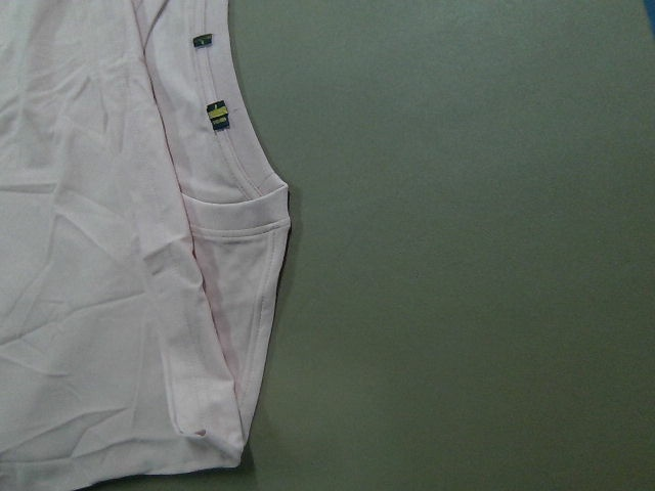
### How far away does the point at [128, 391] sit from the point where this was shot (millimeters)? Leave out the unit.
297

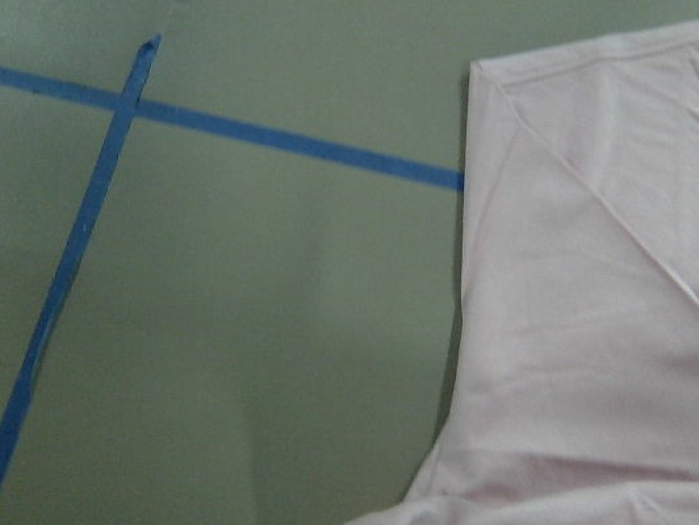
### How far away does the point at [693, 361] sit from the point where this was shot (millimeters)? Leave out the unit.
271

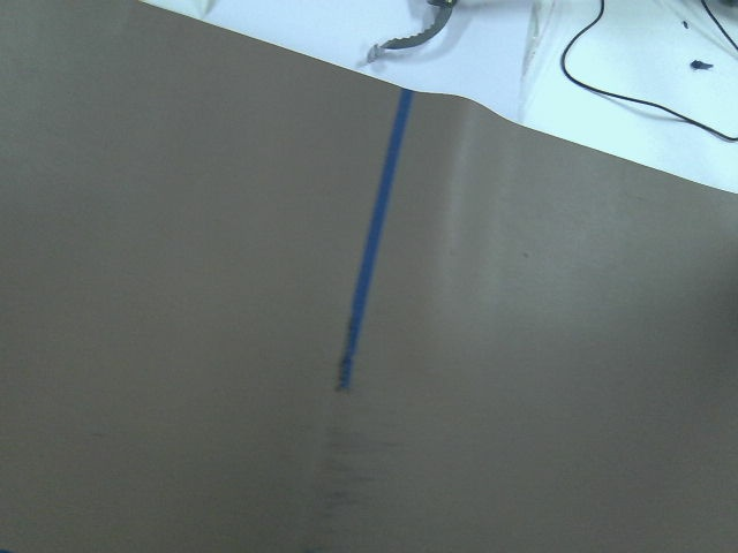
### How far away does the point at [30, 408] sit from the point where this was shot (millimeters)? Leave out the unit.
342

